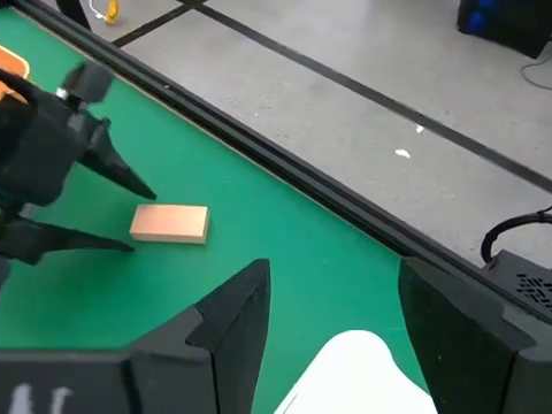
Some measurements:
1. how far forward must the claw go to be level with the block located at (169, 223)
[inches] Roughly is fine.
roughly 8 in
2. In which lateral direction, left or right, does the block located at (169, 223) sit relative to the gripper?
left
